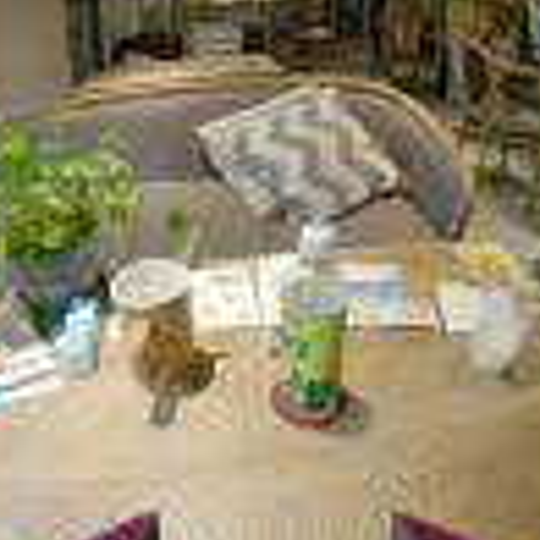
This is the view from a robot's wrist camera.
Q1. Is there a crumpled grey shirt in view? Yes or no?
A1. no

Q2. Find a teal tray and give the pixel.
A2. not in view

Q3. What is the depth value of the bottle? Give it in m. Digits only.
A3. 0.437

